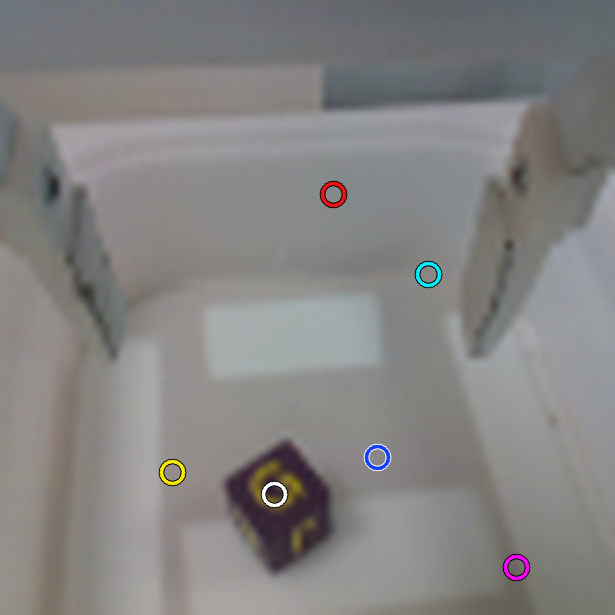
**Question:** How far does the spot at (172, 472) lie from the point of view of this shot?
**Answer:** About 0.370 m.

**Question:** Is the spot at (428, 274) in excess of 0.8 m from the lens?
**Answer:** no

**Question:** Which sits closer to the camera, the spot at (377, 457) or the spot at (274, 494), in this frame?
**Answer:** Going with the spot at (274, 494).

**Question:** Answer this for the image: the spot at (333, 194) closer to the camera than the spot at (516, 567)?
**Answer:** no

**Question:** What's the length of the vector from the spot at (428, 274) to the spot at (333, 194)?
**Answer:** Just about 0.082 m.

